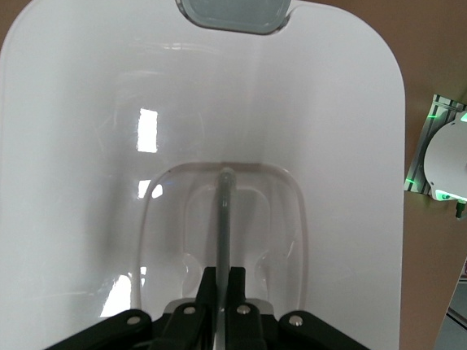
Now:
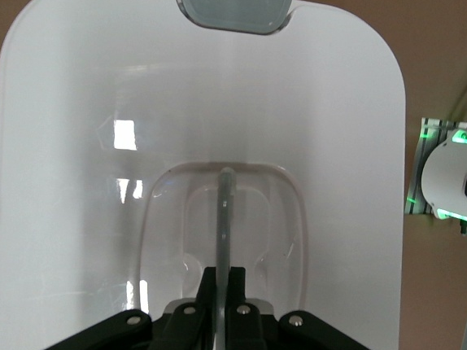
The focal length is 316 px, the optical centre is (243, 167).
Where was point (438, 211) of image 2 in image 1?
[437, 191]
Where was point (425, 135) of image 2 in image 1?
[433, 115]
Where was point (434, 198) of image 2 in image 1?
[435, 175]
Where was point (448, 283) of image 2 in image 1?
[435, 271]
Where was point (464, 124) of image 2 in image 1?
out of view
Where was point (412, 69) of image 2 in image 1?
[432, 41]
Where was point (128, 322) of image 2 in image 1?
on the gripper
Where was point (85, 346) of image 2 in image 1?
on the gripper
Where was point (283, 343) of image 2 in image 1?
on the gripper
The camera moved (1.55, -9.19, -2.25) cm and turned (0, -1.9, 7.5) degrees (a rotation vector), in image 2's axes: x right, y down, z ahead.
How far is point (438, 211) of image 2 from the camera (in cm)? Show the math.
In image 1: (437, 191)
Lens distortion: small
Corrected for the turn = (437, 191) rotated by (0, 1.9, -7.5) degrees = (453, 165)
Disparity in y = 165 - 211 = -46 px
Pixels from centre = 165 - 167 = -2 px
Depth = (focal length × move down - pixels from centre × move ahead) / disparity = (316 × (-9.19) - (-2) × (-2.25)) / (-46) = (-2904.04 - 4.5) / (-46) = -2908.54 / (-46) = 63.2 cm
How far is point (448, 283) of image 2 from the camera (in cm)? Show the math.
In image 1: (435, 271)
Lens distortion: small
Corrected for the turn = (435, 271) rotated by (0, 1.9, -7.5) degrees = (462, 246)
Disparity in y = 246 - 283 = -37 px
Pixels from centre = 246 - 167 = 79 px
Depth = (focal length × move down - pixels from centre × move ahead) / disparity = (316 × (-9.19) - 79 × (-2.25)) / (-37) = (-2904.04 - (-177.75)) / (-37) = -2726.29 / (-37) = 73.7 cm
